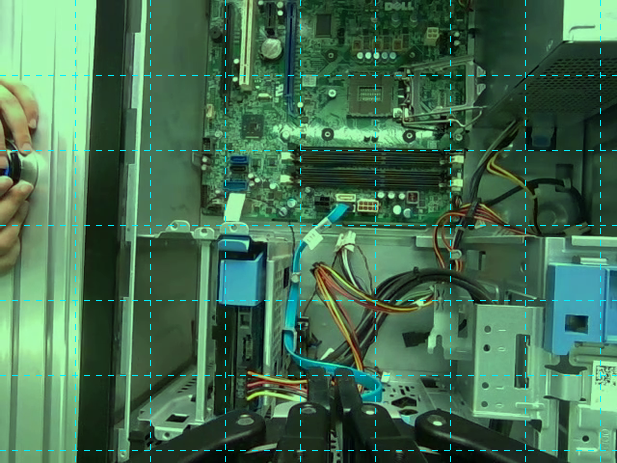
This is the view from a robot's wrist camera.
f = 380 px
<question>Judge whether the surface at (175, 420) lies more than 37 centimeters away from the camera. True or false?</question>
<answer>false</answer>
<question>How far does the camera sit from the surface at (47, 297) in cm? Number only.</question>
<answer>40.3</answer>
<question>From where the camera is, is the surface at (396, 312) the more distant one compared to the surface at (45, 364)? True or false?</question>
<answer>false</answer>
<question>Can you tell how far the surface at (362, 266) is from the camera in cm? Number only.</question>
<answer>36.1</answer>
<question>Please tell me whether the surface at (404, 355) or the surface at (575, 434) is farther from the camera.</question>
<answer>surface at (404, 355)</answer>
